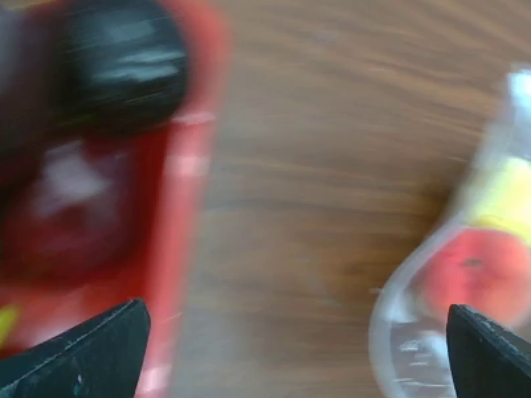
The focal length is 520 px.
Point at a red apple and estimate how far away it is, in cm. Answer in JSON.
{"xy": [69, 224], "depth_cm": 22.7}
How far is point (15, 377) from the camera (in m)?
0.090
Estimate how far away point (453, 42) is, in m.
0.446
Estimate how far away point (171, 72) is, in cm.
21.8
